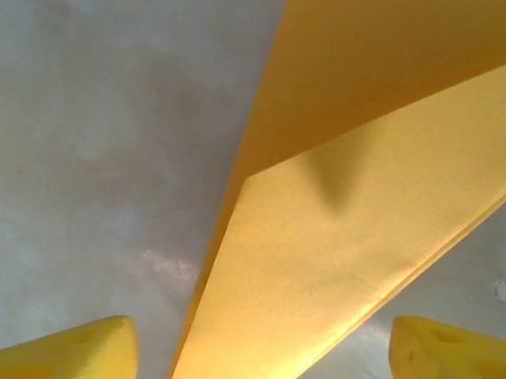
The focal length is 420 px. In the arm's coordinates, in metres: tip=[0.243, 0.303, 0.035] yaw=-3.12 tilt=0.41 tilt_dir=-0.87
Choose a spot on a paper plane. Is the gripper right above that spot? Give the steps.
Paper plane: at (367, 186)
Going straight down, the gripper lands at: (283, 299)
Offset right in the picture ≈ 0.022 m
Offset up in the picture ≈ 0.032 m
Picture right, in the arm's axes = (cos(yaw), sin(yaw)) = (cos(-3.12), sin(-3.12)) = (-1.000, -0.022)
Picture up, in the arm's axes = (-sin(yaw), cos(yaw)) = (0.022, -1.000)
Move = offset right * picture right + offset up * picture up = 0.022 * (-1.000, -0.022) + 0.032 * (0.022, -1.000) = (-0.021, -0.032) m
Target = tip + move = (0.243, 0.303) + (-0.021, -0.032) = (0.222, 0.271) m
Distance to move = sqrt((-0.021)^2 + (-0.032)^2) = 0.038 m
Lined up (within 0.02 m)? 0.038 >= 0.02, so no
